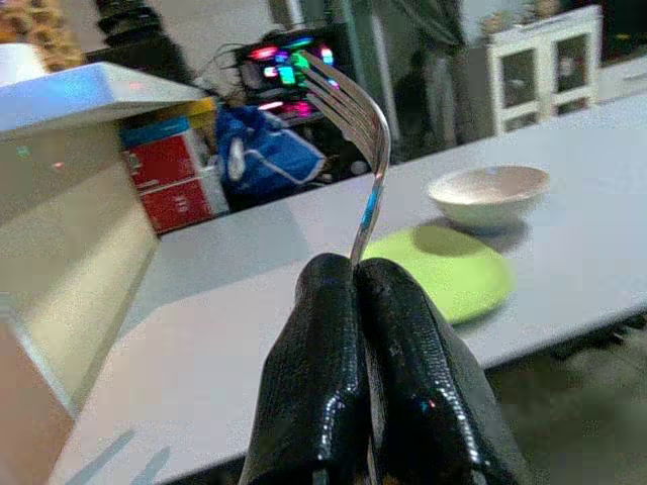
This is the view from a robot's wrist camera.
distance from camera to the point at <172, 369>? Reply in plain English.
It's roughly 434 mm from the lens.
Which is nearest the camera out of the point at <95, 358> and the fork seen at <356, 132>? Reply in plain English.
The fork seen at <356, 132>.
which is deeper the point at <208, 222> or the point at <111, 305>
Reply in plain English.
The point at <208, 222> is the farther one.
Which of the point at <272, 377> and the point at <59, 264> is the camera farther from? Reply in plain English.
It's the point at <59, 264>.
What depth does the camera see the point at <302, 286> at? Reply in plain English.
About 85 mm.
